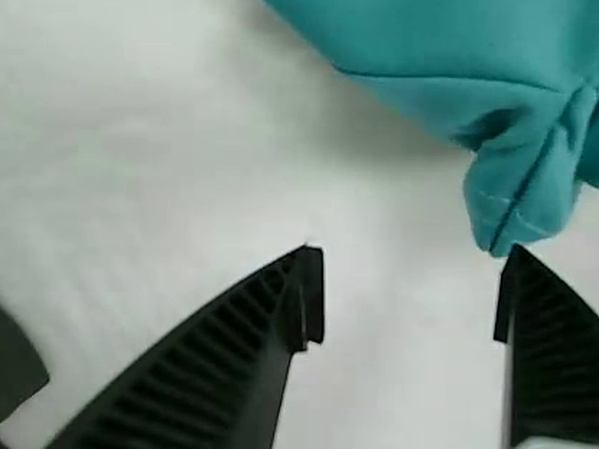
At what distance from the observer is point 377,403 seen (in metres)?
0.20

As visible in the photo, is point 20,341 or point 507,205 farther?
point 20,341

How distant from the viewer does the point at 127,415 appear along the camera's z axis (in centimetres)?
9.1

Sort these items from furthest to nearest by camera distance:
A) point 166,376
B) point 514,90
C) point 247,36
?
point 247,36
point 514,90
point 166,376

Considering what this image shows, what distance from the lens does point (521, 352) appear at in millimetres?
98

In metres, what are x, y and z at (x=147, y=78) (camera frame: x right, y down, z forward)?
(-0.038, -0.037, 0.167)

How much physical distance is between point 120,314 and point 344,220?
0.07m

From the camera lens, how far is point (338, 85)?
0.16 m

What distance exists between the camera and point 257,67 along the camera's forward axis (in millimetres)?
163

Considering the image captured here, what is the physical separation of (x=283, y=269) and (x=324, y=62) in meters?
0.06

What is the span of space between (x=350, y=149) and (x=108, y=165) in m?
0.06

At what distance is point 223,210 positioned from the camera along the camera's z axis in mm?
181

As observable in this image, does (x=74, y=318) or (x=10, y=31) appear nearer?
(x=10, y=31)

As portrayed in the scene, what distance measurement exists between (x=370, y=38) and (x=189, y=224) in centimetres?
8.1

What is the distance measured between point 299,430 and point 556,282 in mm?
121

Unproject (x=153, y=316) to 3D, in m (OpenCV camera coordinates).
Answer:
(-0.042, 0.027, 0.198)

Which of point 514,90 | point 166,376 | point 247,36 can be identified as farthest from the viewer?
point 247,36

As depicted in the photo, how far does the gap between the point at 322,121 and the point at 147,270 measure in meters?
0.07

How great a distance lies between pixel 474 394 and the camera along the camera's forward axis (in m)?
0.20

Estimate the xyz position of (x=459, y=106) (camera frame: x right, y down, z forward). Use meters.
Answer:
(0.032, -0.024, 0.128)

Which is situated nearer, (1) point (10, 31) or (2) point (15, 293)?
(1) point (10, 31)

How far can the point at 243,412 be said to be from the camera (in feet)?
0.30

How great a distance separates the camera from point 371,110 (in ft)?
0.54
